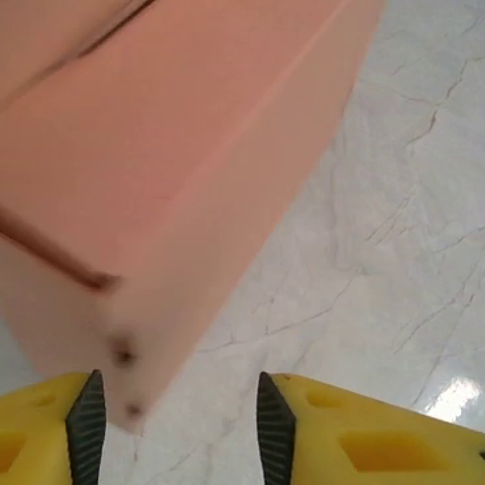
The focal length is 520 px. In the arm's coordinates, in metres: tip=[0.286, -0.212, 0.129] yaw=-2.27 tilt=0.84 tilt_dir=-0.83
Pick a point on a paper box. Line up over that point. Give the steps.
Paper box: pixel (160, 108)
Going straight down, the gripper lands at: (137, 406)
Gap right in the picture ~ -0.005 m, ignoring height (the point only appears right of the landing spot because of the viewpoint)
Gap up in the picture ~ 0.057 m
Picture right, in the arm's axes = (cos(yaw), sin(yaw)) = (cos(-2.27), sin(-2.27)) = (-0.644, -0.765)
Picture up, in the arm's axes = (-sin(yaw), cos(yaw)) = (0.765, -0.644)
Move = gap right * picture right + gap up * picture up = -0.005 * (-0.644, -0.765) + 0.057 * (0.765, -0.644) = (0.047, -0.033) m
Target = tip + move = (0.286, -0.212) + (0.047, -0.033) = (0.333, -0.245) m
Length of the move = sqrt(0.047**2 + (-0.033)**2) = 0.057 m
Lined up before moving (within 0.02 m)? 0.057 >= 0.02, so no
